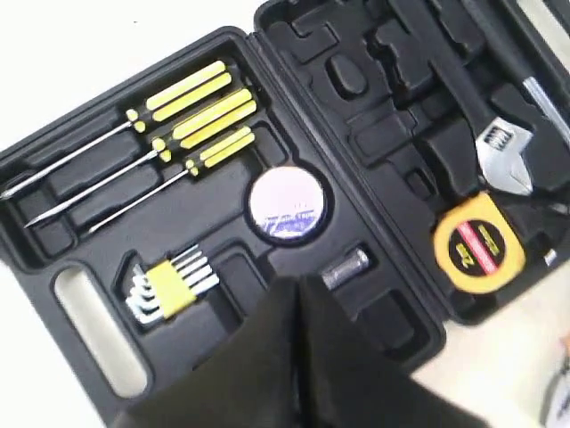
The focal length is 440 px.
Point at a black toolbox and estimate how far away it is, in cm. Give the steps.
Location: (354, 109)
Edges: (58, 344), (516, 86)
Size in the image = √((516 - 58)² + (344 - 86)²) = 526 px
Real size ≈ 37.0 cm
Distance from the camera = focal length × real size / size in the image = 440 × 37.0 / 526 = 31.0 cm
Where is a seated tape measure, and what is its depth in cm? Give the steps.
Location: (479, 251)
Edges: (451, 210), (502, 286)
Size in the image = √((502 - 451)² + (286 - 210)²) = 92 px
Real size ≈ 6.1 cm
Distance from the camera = focal length × real size / size in the image = 440 × 6.1 / 92 = 29.2 cm
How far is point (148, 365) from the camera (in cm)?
28.4
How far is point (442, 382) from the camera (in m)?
0.319
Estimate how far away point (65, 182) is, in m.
0.307
